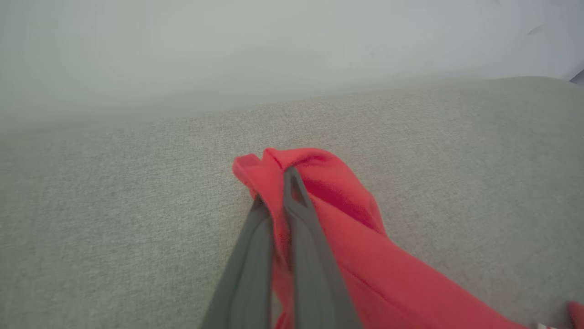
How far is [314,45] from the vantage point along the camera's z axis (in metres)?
0.345

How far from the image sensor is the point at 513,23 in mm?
399

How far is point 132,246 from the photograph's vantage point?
153mm

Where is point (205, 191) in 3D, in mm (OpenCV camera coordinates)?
(-70, 28, 185)

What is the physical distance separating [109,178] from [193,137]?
0.078 m

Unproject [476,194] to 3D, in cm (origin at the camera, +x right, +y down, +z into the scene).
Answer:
(17.6, 3.6, 20.4)

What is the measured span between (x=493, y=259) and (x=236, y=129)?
0.836 ft

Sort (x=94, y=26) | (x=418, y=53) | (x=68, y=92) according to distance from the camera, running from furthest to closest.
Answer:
(x=418, y=53) → (x=68, y=92) → (x=94, y=26)

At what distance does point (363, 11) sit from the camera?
1.054 ft

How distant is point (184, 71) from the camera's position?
32.7 cm

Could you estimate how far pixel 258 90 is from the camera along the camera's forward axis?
38.6 centimetres

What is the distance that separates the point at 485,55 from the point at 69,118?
0.784 metres

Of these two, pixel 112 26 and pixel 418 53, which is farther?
pixel 418 53

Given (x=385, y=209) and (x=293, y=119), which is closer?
(x=385, y=209)

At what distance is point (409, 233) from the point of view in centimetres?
17.5

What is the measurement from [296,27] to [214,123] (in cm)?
19.1

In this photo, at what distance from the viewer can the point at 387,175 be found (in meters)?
0.209

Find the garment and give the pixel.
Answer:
[364, 265]
